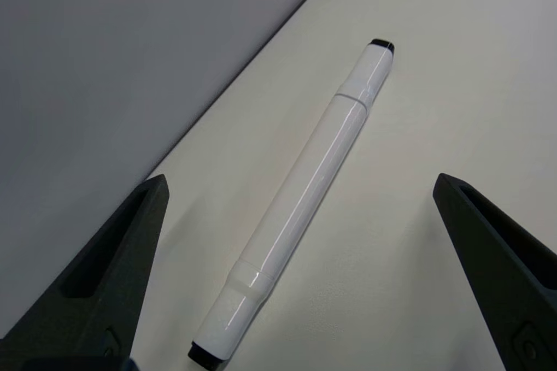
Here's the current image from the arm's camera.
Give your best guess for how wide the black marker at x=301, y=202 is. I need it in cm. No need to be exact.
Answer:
2 centimeters
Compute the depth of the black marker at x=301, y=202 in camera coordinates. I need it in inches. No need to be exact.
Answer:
5 inches
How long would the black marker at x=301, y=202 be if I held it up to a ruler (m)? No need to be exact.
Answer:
0.16 meters
